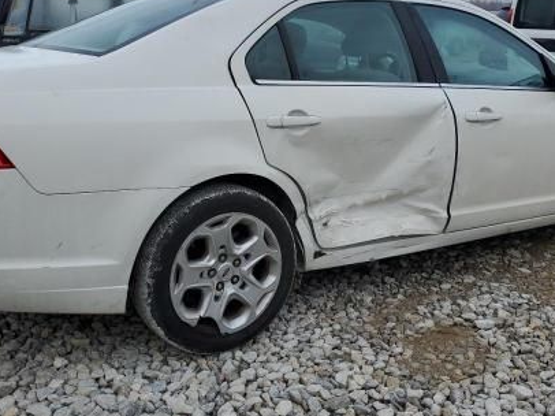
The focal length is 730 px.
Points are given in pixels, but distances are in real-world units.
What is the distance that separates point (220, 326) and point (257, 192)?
1.84 feet

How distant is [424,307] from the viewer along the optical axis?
352 cm

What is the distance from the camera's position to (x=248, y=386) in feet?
9.21

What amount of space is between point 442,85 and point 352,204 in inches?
30.4

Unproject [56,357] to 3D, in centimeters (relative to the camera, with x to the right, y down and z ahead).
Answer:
(-89, 60, 297)

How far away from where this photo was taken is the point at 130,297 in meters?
2.83

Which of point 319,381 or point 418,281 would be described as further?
point 418,281

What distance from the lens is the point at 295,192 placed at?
307cm

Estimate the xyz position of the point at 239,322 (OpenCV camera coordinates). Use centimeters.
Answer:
(-15, 47, 301)

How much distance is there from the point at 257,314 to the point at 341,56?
121 cm

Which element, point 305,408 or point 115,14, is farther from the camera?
point 115,14

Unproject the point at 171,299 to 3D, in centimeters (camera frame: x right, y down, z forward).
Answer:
(-41, 35, 281)

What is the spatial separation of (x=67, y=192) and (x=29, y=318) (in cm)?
96

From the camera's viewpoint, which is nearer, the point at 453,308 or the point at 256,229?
the point at 256,229

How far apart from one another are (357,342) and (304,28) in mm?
1389

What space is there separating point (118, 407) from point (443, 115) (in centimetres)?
194

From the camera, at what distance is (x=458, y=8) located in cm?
374

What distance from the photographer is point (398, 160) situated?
3335 mm

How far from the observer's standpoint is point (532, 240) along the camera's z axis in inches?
178

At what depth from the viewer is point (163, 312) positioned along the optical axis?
2799mm

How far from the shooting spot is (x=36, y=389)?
2.75m
